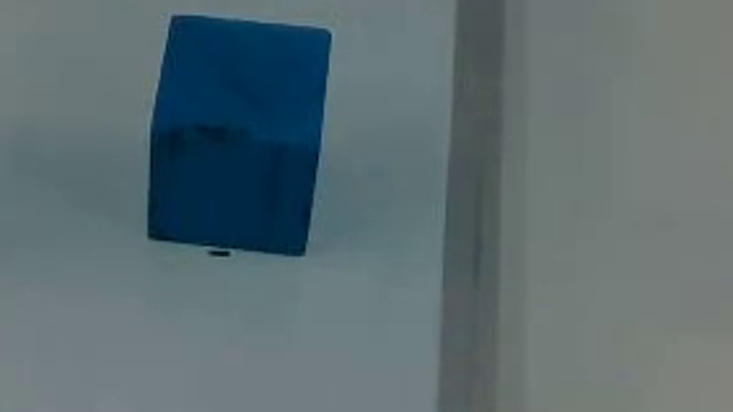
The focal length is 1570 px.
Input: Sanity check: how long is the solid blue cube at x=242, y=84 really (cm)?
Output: About 6.9 centimetres.
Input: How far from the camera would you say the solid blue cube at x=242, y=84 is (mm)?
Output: 456 millimetres from the camera.
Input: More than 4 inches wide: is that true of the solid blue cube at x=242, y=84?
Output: no
